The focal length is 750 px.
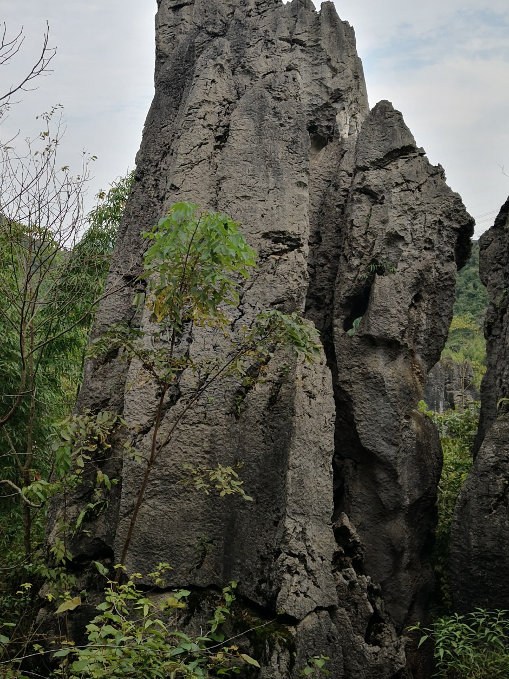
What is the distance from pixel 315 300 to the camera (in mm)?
7421

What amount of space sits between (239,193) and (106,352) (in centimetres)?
175

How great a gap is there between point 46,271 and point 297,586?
3.96 meters

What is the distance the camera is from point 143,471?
5528 mm

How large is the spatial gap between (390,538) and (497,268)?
9.50 ft

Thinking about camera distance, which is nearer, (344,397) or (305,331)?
(305,331)

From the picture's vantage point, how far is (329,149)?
7878 mm

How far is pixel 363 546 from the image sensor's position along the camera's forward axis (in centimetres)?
645

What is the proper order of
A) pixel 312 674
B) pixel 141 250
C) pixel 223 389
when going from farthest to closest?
pixel 141 250
pixel 223 389
pixel 312 674

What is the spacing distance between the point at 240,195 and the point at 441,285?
2261 mm

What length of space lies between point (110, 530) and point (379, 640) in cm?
221

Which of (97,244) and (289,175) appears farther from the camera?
(97,244)

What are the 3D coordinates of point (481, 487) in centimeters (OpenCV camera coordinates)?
(186, 121, 627)

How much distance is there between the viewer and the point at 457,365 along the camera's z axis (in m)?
22.1

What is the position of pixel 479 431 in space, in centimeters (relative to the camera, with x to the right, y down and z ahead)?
(214, 87, 727)

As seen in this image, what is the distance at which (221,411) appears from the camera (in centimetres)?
576

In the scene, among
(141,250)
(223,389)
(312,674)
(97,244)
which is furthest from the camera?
(97,244)

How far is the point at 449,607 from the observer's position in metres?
6.74

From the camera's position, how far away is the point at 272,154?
21.3 feet

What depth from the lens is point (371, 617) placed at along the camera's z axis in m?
5.79

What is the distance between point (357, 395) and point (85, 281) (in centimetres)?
494

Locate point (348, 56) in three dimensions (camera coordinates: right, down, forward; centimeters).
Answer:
(105, -317, 840)

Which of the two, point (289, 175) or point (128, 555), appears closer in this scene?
point (128, 555)
